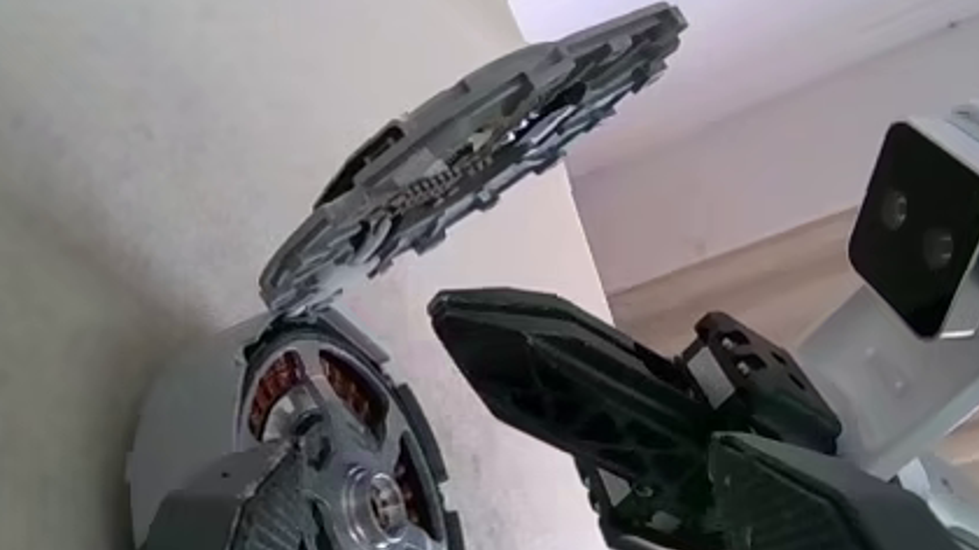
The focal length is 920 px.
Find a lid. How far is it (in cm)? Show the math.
Location: (441, 161)
Endpoints: (261, 287), (670, 6)
Span in pixels = sqrt((670 - 261)^2 + (287 - 6)^2) = 496 px
Real span ≈ 8.3 cm
Distance = focal length * real span / span in pixels = 920 * 8.3 / 496 = 15.4 cm
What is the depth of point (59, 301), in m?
0.171
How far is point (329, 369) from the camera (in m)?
0.201
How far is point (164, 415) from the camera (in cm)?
16.6
